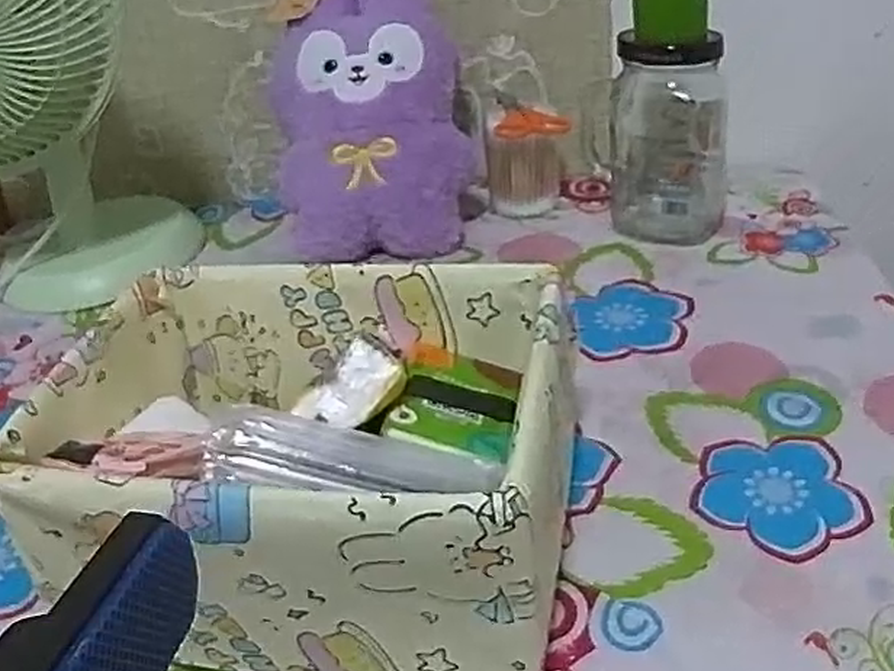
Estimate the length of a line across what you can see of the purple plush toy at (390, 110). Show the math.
True size ≈ 12.8 cm
Endpoints: (277, 122), (456, 104)
Size in the image = sqrt((456 - 277)^2 + (122 - 104)^2) = 180 px
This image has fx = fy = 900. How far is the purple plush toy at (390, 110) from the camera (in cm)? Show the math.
Distance = focal length * true size / size in the image = 900 * 12.8 / 180 = 64.0 cm
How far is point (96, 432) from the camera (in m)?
0.322
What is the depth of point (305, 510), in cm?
24.4
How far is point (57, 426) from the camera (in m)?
0.298
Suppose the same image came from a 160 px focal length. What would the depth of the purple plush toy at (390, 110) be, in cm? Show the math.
Distance = focal length * true size / size in the image = 160 * 12.8 / 180 = 11.4 cm
